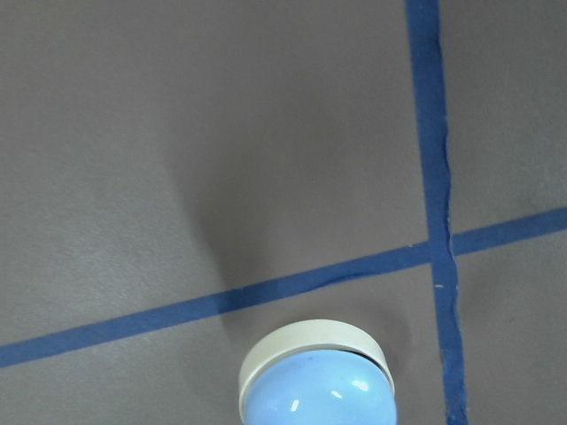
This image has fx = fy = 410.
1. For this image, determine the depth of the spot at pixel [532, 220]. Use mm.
158
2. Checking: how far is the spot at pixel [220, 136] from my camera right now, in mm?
136
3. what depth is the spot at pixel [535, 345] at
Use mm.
185
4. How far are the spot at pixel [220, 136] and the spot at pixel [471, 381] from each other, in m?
0.159
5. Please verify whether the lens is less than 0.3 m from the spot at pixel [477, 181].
yes
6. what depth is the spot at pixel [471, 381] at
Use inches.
7.5
